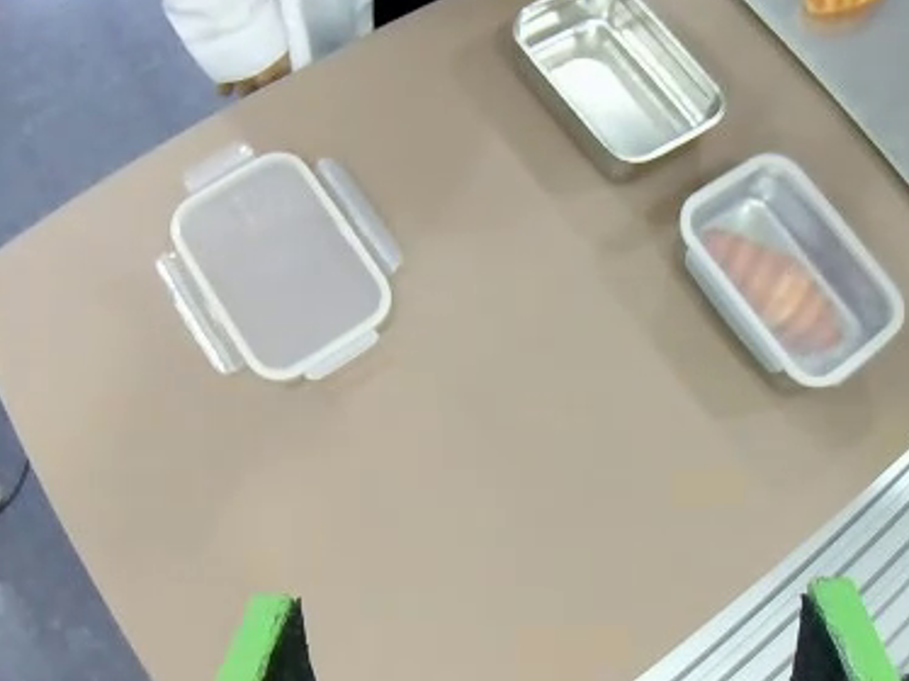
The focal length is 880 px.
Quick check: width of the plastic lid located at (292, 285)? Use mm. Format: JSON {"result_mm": 134}
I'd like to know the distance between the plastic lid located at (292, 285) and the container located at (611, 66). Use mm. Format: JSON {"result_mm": 362}
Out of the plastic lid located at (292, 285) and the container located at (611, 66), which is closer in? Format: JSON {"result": "plastic lid"}
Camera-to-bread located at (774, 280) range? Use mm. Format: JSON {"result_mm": 747}
